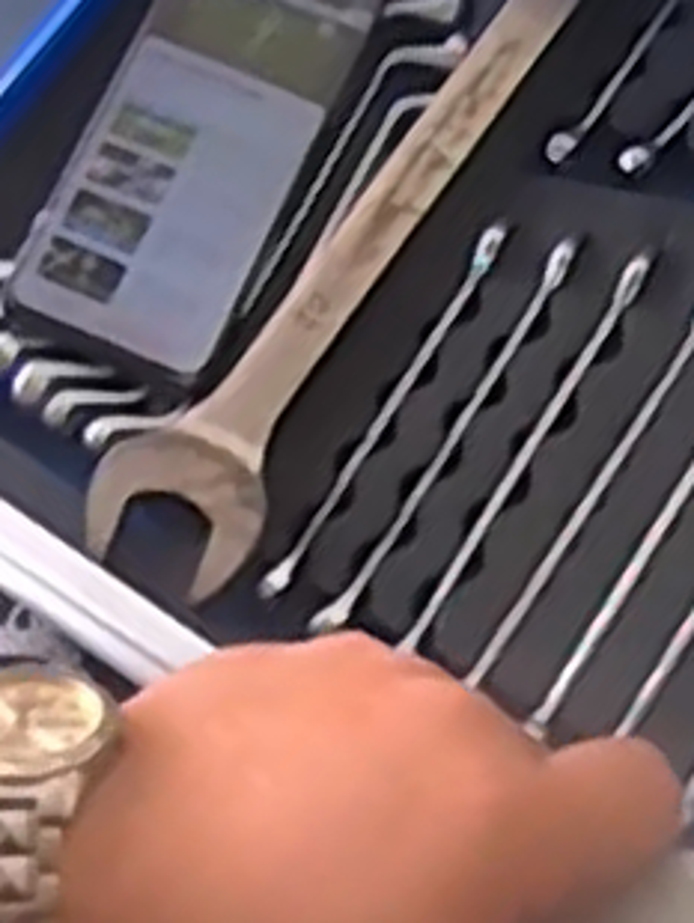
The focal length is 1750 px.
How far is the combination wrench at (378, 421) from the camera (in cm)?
58.0
